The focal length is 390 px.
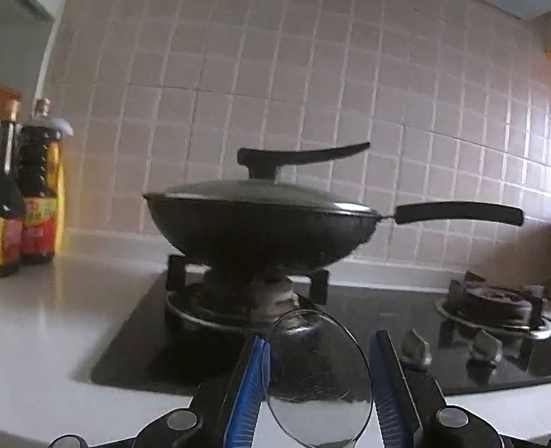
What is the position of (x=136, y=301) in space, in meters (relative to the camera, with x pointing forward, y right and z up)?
(0.502, -0.191, -0.102)

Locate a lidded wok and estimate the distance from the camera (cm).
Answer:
(257, 227), 39.6 cm

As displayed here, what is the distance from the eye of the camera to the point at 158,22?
730 mm

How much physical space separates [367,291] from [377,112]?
1.265 feet

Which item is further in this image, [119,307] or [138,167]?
[138,167]

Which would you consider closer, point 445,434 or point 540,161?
point 445,434

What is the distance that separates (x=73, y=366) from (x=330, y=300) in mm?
418

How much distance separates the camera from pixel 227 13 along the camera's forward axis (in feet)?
2.442

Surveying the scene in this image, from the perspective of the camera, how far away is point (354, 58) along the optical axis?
78.6 cm

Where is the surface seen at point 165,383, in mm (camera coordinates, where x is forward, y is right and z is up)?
(300, -95, -131)

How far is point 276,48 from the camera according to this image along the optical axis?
0.765 m

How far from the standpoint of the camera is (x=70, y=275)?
0.569 meters

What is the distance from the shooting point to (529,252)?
34.81 inches

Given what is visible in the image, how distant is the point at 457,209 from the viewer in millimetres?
456

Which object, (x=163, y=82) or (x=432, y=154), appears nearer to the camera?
(x=163, y=82)

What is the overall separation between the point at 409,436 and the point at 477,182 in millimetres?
913

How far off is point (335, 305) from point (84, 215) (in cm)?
54.0

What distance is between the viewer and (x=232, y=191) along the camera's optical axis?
1.332ft
